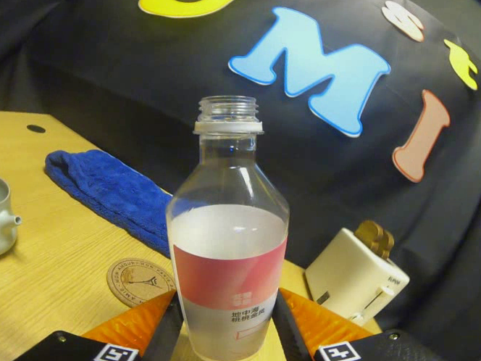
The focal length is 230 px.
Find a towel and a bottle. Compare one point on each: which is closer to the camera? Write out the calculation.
Towel: at (103, 183), depth ≈ 35.4 cm
Bottle: at (228, 206), depth ≈ 9.0 cm
Depths: 9.0 < 35.4
Answer: bottle
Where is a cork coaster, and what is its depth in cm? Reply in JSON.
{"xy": [141, 280], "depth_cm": 22.7}
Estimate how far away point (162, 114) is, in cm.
53.0
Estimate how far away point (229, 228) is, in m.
0.088
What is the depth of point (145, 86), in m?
0.523
